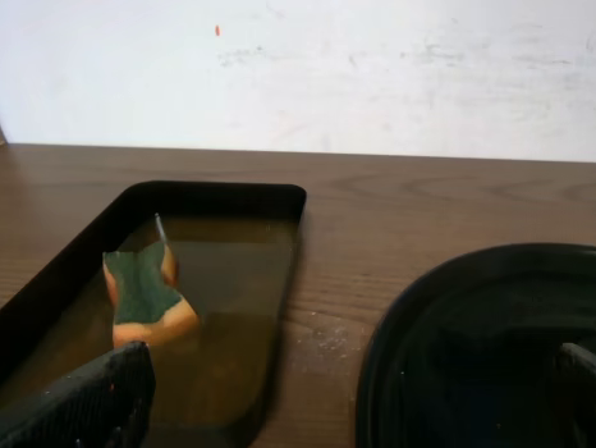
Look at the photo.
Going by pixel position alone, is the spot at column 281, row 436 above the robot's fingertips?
No.
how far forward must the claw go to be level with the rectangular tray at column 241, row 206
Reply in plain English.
13.0 inches forward.
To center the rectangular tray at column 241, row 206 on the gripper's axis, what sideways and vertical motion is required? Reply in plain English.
Move 4.6 inches to the left and 4.4 inches down.
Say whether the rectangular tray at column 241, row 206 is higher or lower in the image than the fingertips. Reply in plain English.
In the image, the rectangular tray at column 241, row 206 appears higher than the fingertips.
